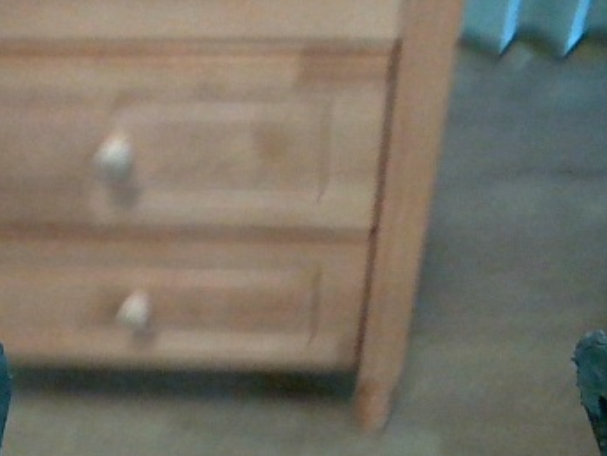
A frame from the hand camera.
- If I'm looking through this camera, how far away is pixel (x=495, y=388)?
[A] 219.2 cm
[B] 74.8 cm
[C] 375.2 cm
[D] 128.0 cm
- B
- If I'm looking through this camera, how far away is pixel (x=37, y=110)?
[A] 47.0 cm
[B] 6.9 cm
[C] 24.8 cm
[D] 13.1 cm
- A
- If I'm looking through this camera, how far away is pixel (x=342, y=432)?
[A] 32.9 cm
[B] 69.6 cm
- B
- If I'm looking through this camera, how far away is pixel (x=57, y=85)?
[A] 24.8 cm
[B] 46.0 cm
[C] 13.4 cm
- B
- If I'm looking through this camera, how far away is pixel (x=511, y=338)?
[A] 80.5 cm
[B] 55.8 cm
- A
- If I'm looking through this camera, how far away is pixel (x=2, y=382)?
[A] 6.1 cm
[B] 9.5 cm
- B
